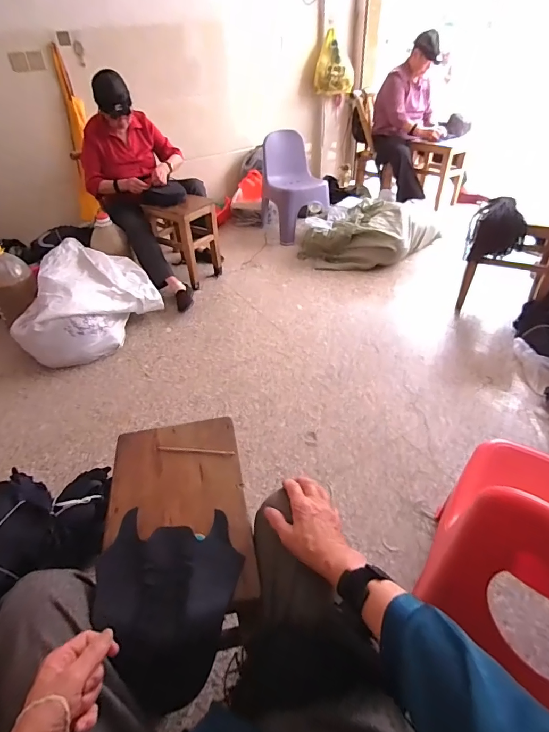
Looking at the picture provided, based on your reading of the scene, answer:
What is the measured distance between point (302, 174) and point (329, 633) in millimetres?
2344

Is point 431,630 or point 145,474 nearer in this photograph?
point 431,630

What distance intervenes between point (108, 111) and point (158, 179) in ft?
1.10

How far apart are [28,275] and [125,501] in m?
1.41

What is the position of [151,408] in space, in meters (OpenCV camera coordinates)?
(-0.435, 0.143, 1.361)

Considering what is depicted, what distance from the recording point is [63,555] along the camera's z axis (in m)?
0.84

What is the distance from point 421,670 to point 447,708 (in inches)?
1.11

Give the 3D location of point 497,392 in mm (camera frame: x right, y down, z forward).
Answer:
(730, 78, 1354)

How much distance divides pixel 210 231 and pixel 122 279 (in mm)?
531

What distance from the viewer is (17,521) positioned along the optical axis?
0.85 meters

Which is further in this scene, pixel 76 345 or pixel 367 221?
pixel 367 221

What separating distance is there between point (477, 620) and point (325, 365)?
97.6 cm

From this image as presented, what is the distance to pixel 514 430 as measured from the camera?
1251 mm

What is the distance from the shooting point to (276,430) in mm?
1293

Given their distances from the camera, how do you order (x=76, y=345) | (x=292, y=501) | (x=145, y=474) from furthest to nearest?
(x=76, y=345)
(x=145, y=474)
(x=292, y=501)

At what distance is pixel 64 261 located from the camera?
1588 millimetres

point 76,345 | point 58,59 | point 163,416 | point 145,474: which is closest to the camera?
point 145,474

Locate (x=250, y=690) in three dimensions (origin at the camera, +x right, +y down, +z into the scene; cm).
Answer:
(-3.3, 40.6, 53.1)

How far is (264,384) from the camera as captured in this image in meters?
1.45

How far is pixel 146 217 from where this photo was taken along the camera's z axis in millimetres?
1803

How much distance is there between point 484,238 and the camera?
1532mm

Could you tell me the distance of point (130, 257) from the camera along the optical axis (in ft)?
5.82

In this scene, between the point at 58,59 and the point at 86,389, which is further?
the point at 58,59
